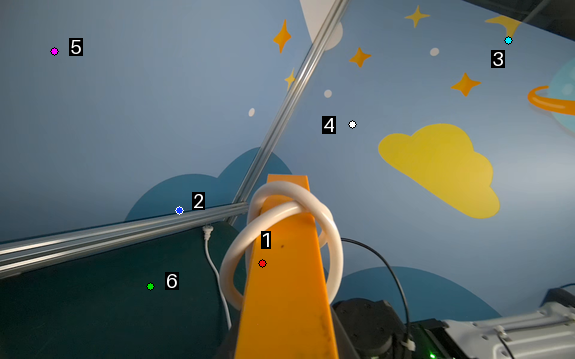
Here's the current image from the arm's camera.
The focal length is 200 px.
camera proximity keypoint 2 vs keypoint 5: keypoint 5
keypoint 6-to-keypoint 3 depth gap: 3.6 in
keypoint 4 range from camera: 25.2 in
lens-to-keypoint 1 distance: 3.5 in
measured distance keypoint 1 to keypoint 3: 32.2 in
